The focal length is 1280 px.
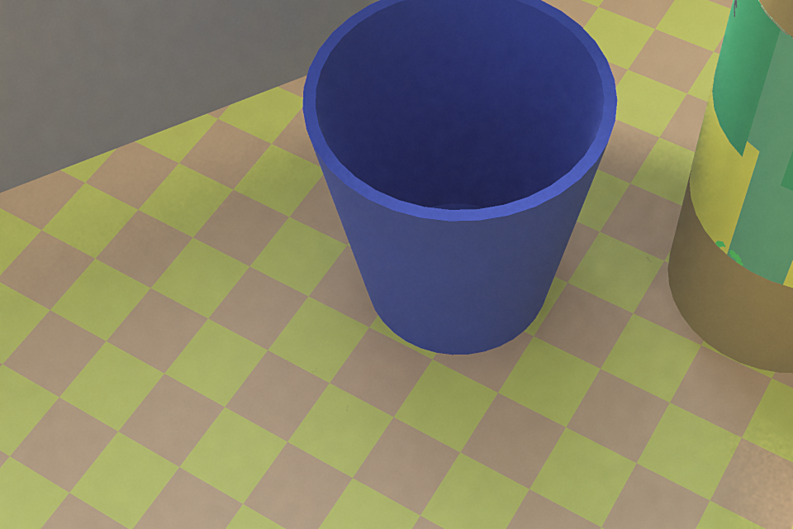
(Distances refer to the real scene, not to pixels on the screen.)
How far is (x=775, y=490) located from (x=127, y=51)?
212 mm

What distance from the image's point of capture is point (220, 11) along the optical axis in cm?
36.9

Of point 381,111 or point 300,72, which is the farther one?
point 300,72

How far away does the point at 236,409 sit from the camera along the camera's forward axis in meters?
0.34

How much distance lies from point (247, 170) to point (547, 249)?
11.6 cm

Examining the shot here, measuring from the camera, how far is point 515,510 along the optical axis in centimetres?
32.2

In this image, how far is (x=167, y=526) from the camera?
12.72 inches

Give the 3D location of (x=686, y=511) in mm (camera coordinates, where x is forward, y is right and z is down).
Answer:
(320, 72, 62)

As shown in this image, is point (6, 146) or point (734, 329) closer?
point (734, 329)

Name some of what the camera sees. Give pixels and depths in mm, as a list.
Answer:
- cup [459, 145]: 355 mm

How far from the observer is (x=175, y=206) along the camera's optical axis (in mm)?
379

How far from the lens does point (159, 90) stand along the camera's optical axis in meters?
0.38

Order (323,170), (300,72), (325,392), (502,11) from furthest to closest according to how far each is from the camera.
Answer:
(300,72) → (325,392) → (502,11) → (323,170)

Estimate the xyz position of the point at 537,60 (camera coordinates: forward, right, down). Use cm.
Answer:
(32.3, 3.6, -5.1)

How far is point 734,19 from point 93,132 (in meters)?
0.20

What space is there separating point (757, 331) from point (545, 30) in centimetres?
9.4

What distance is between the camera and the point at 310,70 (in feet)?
1.00

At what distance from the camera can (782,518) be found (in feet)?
1.04
